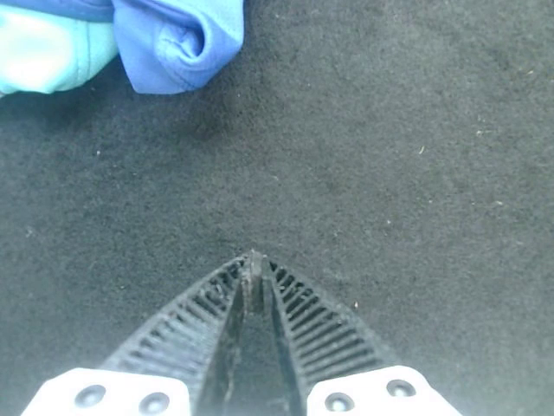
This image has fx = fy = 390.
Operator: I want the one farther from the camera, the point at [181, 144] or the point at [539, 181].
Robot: point at [181, 144]
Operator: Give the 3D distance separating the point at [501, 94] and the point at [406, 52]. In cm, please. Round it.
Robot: 4
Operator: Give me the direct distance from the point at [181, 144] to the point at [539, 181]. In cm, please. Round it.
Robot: 13
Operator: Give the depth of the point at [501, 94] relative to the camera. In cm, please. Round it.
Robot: 14
